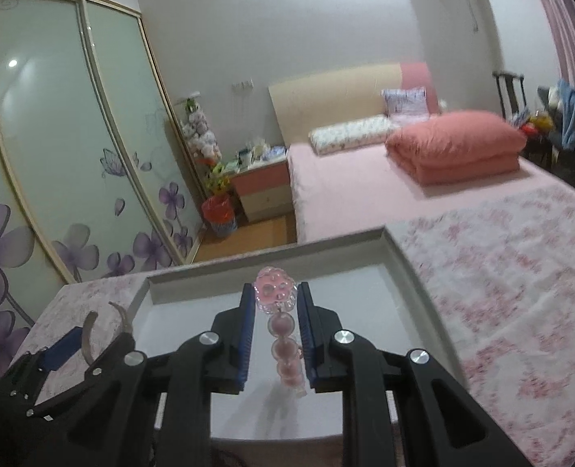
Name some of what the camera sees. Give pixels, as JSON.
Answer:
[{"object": "pink bead bracelet", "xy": [279, 326]}]

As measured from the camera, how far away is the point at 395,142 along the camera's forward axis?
1220 mm

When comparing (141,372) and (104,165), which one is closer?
(141,372)

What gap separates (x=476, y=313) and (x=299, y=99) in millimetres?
2032

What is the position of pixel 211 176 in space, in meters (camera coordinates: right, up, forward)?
(-0.645, 0.484, 2.020)

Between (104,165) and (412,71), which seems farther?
(412,71)

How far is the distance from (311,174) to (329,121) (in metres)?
0.789

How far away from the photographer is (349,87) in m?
1.771

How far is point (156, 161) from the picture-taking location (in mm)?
1592

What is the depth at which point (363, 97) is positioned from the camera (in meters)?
1.801

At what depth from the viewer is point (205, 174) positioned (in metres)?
2.095

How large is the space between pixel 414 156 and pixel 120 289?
1.202 meters

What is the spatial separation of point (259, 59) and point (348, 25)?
0.847 m

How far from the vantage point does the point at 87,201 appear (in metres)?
0.938

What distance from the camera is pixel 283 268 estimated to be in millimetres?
293

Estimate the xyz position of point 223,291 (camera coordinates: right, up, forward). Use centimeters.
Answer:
(-8.0, -7.3, 30.1)

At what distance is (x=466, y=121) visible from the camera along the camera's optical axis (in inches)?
34.94

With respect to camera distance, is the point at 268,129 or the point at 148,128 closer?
the point at 148,128
